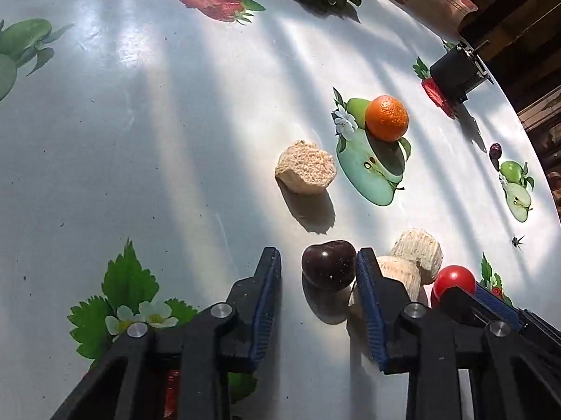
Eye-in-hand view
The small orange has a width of 0.032 m.
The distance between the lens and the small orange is 0.190 m.
